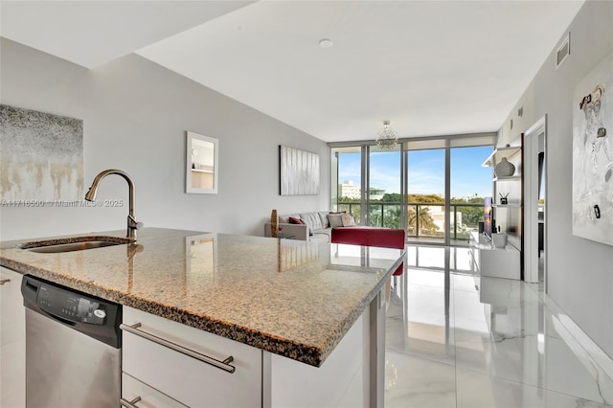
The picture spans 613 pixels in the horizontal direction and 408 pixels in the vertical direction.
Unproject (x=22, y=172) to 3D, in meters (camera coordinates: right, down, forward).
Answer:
(-2.15, -0.24, 2.31)

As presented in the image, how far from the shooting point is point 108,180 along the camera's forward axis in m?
2.91

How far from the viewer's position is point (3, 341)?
1.21 metres

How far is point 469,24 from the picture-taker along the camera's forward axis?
2.55 m

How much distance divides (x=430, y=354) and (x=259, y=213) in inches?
139

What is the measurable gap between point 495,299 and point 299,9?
3.40m

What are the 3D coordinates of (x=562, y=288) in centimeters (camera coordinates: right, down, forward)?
(237, 78, 282)

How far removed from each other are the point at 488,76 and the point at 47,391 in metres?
4.54

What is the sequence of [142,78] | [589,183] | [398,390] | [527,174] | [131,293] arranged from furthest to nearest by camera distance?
[527,174], [142,78], [589,183], [398,390], [131,293]

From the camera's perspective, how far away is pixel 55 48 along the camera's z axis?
235 centimetres

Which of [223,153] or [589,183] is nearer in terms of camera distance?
[589,183]

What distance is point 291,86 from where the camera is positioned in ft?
13.1

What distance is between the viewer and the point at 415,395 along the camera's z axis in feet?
5.70

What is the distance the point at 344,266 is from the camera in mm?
1101

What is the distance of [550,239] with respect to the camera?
3.12 m

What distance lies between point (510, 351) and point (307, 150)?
5394 mm

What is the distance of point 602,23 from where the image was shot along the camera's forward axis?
6.69 ft

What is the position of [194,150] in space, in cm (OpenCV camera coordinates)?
(-139, -66, 380)

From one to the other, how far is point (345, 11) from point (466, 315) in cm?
284

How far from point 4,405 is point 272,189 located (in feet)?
14.6

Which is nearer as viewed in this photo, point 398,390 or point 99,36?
point 398,390

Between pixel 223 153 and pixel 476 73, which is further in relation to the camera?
pixel 223 153

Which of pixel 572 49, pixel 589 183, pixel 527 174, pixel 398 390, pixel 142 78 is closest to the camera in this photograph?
pixel 398 390
